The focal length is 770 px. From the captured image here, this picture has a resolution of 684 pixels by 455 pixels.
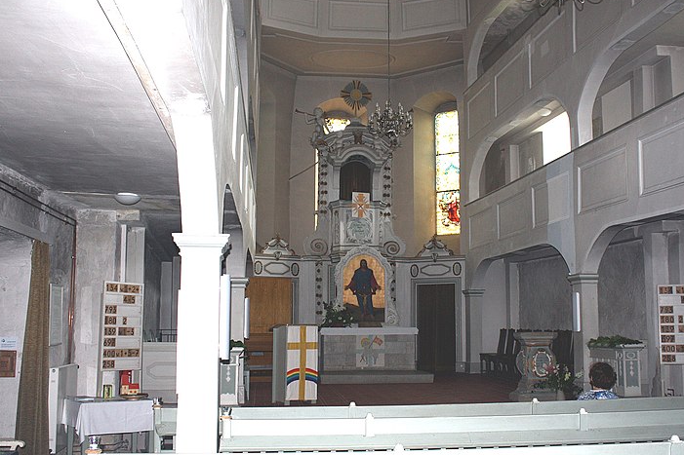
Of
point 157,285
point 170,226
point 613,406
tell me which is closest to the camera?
point 613,406

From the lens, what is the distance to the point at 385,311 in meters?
18.6

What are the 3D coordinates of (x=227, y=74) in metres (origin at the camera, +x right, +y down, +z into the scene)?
(-0.94, -1.26, 6.38)

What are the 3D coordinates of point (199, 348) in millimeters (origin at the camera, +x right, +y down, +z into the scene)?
(-925, 786, 5030)

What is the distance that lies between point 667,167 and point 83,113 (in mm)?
7404

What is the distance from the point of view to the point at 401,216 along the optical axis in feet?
73.4

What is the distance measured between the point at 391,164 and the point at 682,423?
51.6 feet

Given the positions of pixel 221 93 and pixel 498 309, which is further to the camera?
pixel 498 309

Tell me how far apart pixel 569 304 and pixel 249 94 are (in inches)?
338

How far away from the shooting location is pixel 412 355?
16971mm

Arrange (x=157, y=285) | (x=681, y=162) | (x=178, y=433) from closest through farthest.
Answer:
(x=178, y=433), (x=681, y=162), (x=157, y=285)

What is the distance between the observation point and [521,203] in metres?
15.0

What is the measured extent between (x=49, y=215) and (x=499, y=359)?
11360 millimetres

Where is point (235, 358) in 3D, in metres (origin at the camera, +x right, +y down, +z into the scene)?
(-1.52, 1.87, 11.04)

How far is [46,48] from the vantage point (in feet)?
13.8

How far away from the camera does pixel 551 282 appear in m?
17.2

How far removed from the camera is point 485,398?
13.3 meters

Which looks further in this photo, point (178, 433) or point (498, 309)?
point (498, 309)

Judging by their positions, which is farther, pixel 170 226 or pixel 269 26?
pixel 269 26

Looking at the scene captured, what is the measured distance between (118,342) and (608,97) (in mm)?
10265

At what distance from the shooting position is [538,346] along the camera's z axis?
43.0ft

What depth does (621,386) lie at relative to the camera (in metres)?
11.2

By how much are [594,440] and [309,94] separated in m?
18.3
